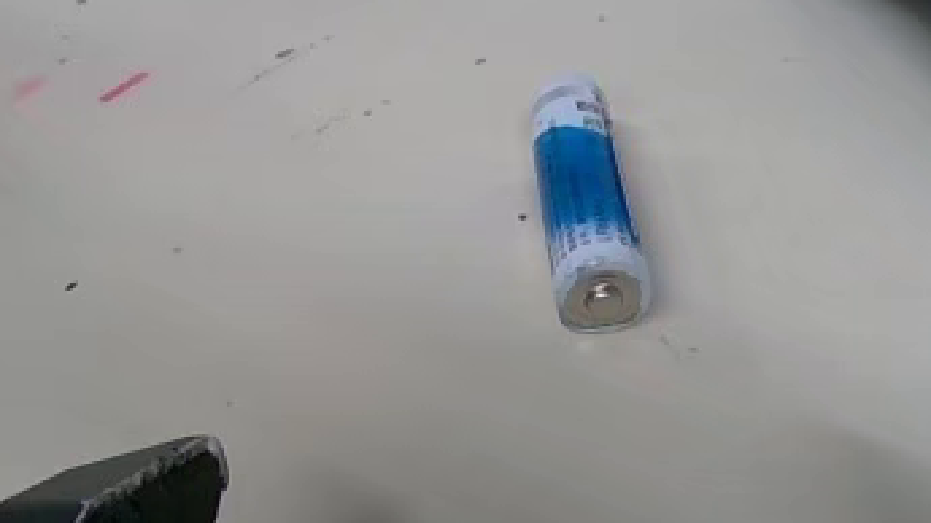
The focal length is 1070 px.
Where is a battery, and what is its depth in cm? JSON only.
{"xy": [589, 235], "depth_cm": 15.1}
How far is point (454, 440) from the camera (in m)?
0.141
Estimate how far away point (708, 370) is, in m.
0.147
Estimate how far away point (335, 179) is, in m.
0.183
